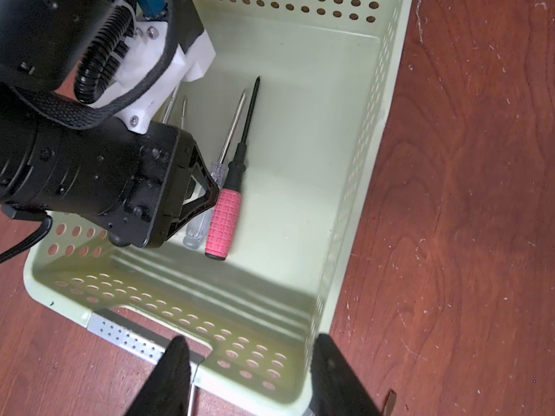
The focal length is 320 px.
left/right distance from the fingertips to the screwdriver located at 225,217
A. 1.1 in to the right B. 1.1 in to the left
B.
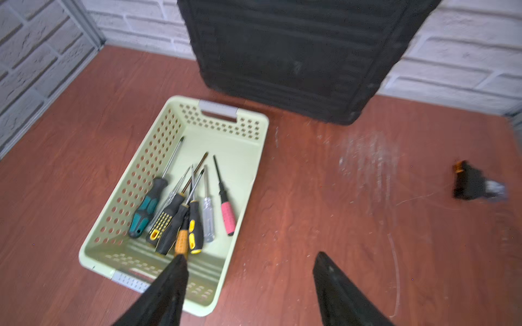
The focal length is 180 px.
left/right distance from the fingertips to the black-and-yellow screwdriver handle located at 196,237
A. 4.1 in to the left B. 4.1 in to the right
A.
